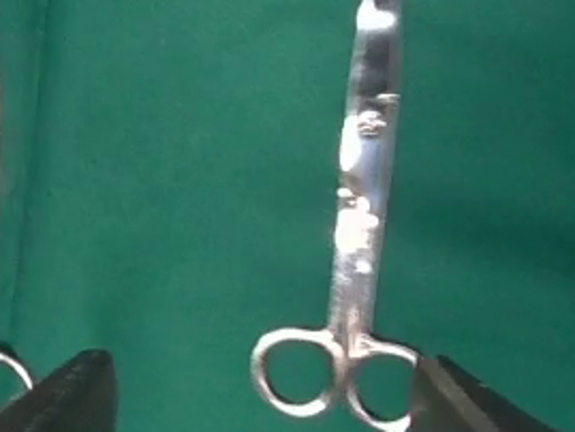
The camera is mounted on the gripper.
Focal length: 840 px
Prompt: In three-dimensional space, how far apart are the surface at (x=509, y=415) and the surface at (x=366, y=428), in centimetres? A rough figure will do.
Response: 14 centimetres

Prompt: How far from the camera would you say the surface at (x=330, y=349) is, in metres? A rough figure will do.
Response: 0.24 metres

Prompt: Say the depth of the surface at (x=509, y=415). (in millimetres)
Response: 108 millimetres

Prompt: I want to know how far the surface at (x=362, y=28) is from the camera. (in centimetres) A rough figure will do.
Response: 21 centimetres

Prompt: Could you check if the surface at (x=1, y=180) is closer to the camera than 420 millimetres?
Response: Yes

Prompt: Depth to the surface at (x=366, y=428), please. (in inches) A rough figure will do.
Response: 10 inches

